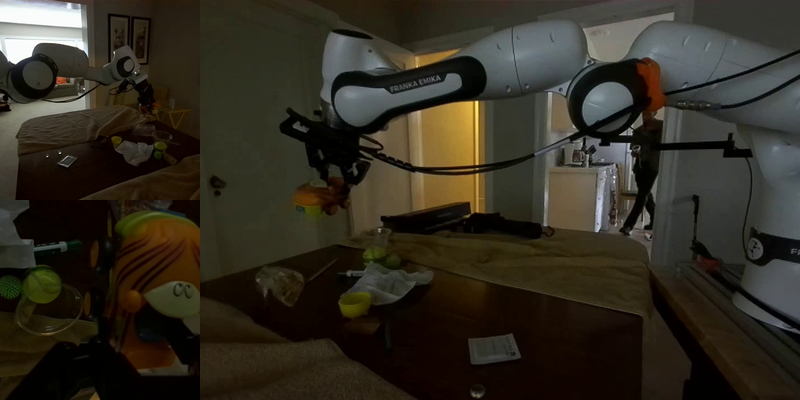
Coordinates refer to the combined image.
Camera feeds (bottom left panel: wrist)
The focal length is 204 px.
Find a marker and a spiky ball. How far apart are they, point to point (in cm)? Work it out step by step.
Marker: pixel (51, 248), depth ≈ 33.0 cm
Spiky ball: pixel (9, 287), depth ≈ 32.9 cm
Difference in the image plane ≈ 9.2 cm
Depth difference = 33.0 − 32.9 = 0.1 cm
Total distance = √(difference in the image plane² + depth difference²) = √(9.2² + 0.1²) = 9.2 cm
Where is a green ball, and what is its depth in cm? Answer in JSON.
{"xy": [42, 287], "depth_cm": 31.3}
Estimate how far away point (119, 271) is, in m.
0.14
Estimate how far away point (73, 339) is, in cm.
50.0
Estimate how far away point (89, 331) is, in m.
0.51
